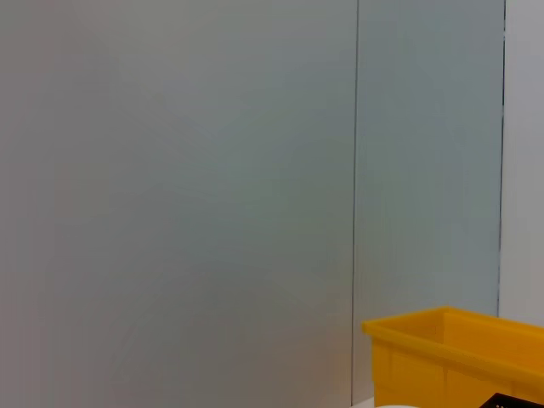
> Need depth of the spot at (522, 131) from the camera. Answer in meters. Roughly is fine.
Around 0.88 m.
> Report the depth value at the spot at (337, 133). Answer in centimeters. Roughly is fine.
59 cm from the camera.
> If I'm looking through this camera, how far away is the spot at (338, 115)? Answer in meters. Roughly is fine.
Roughly 0.59 m.
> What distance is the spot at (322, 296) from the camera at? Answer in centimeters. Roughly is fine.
58 cm.
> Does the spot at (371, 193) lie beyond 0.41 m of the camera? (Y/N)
Y
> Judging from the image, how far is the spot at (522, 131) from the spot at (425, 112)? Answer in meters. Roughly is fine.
approx 0.26 m
